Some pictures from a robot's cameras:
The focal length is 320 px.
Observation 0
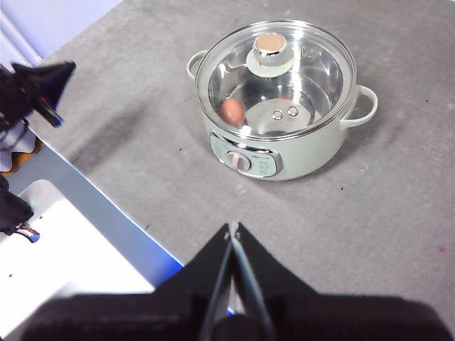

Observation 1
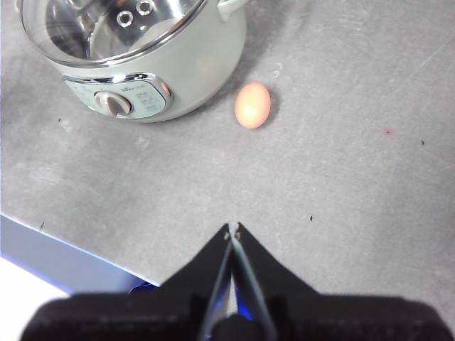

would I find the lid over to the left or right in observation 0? right
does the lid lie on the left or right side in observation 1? left
